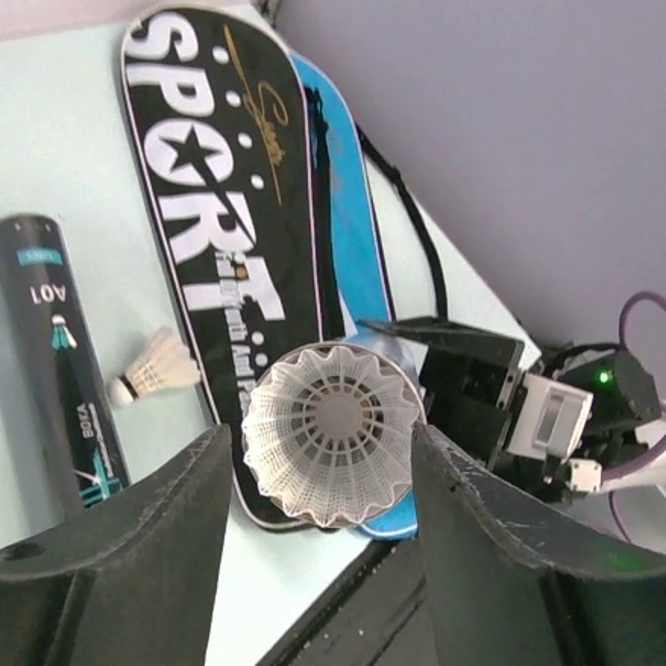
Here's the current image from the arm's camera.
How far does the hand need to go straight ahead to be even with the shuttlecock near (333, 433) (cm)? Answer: 3.0
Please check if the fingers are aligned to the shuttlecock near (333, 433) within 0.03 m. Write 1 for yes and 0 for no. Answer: 0
